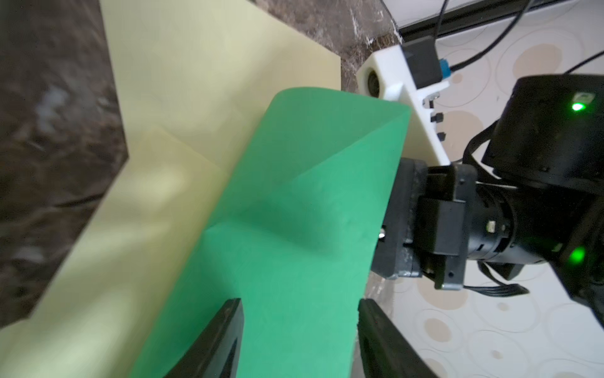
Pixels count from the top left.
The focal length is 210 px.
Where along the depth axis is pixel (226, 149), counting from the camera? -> 12.8 cm
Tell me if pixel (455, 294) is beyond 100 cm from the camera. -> no
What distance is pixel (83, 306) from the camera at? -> 8.3 cm
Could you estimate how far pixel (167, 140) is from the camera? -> 10.2 cm
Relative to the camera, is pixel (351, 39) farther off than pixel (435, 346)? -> no
